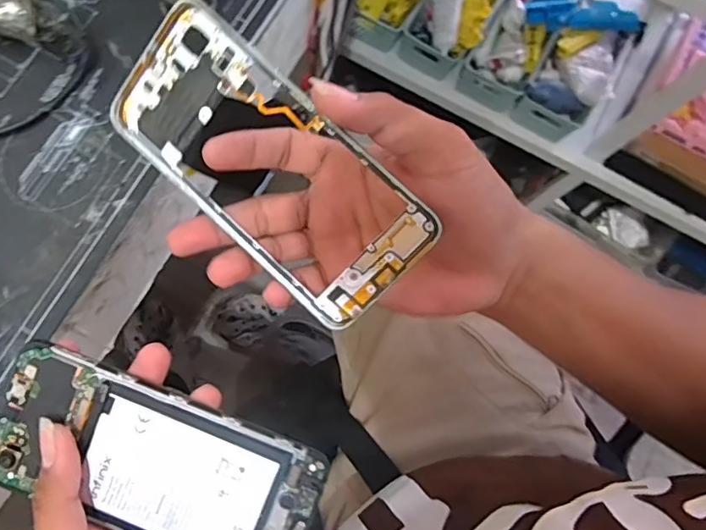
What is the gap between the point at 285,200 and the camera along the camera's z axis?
0.927ft

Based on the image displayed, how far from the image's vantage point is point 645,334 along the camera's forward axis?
12.52 inches

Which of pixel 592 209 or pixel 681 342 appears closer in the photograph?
pixel 681 342

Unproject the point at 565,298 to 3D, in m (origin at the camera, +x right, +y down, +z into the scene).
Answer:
(0.106, 0.016, 0.302)

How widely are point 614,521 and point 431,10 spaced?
832mm

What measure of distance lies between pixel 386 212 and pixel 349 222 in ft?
0.067

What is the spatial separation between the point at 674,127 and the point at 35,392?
997 mm

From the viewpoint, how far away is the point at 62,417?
0.249 meters

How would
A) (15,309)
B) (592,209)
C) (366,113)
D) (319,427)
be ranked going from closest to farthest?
(366,113) < (15,309) < (319,427) < (592,209)

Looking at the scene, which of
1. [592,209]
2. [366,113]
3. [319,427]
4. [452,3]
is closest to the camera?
[366,113]

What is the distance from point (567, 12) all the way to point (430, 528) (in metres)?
0.836

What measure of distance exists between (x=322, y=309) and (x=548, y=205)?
98.7cm

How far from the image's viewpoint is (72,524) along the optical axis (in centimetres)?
22.9

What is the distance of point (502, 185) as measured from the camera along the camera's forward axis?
0.872ft

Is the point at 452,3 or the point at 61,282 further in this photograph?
the point at 452,3

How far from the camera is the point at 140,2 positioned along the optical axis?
37.1cm

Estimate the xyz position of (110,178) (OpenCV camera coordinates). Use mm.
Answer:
(-162, -58, 339)

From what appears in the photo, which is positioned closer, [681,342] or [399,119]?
[399,119]

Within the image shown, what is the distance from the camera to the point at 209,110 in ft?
0.848

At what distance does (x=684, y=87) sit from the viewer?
1.007 meters

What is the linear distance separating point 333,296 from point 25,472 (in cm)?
17.4

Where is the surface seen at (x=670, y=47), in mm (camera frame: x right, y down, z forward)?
(520, -367, 997)

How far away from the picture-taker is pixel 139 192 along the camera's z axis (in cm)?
34.0
